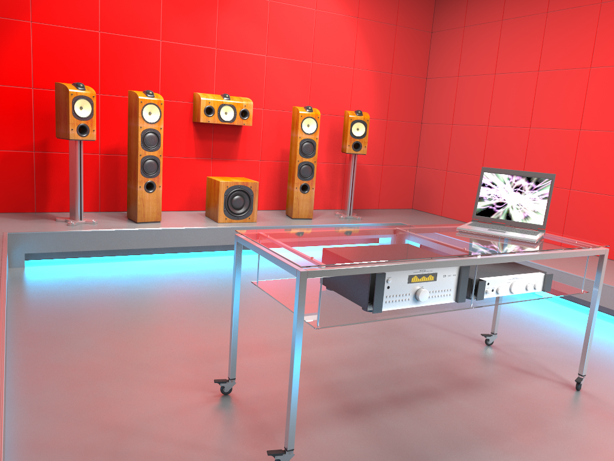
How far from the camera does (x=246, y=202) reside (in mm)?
4639

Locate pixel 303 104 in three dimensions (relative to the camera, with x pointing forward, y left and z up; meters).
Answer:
(5.38, 0.03, 1.28)

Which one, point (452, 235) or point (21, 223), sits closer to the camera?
point (452, 235)

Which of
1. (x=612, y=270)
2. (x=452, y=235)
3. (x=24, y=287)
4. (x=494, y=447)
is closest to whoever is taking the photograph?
(x=494, y=447)

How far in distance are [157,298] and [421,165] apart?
151 inches

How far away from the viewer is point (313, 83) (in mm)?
5389

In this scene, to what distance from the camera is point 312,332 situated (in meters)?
2.93

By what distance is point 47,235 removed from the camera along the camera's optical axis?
3.76 meters

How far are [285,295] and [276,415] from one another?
481mm

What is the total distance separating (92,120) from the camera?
3992 millimetres

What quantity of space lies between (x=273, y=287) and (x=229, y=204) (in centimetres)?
257

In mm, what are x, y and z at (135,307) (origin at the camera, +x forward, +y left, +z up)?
(3110, 1005, -451)

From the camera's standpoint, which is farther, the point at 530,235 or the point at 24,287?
the point at 24,287

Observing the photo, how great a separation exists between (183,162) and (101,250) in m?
1.29

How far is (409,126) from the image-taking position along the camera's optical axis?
607 centimetres

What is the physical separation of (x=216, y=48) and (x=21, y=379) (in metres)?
3.52

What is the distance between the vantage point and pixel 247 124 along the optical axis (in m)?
4.89

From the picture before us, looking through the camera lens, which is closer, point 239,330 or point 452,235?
point 452,235

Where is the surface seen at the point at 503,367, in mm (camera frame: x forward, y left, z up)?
(2666, -988, -684)

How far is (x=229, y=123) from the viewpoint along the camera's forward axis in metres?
4.81

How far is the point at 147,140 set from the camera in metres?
4.17

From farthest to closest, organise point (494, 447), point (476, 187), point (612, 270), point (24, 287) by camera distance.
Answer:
point (476, 187) > point (612, 270) > point (24, 287) > point (494, 447)

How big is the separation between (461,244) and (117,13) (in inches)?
144
